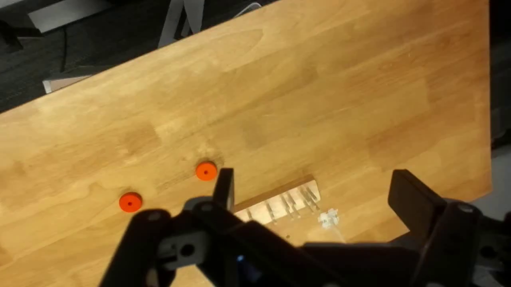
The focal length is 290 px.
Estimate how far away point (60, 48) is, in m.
1.059
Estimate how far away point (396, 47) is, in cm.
53.8
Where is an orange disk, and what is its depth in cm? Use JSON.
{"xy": [130, 200], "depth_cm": 50.9}
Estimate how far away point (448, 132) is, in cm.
63.9
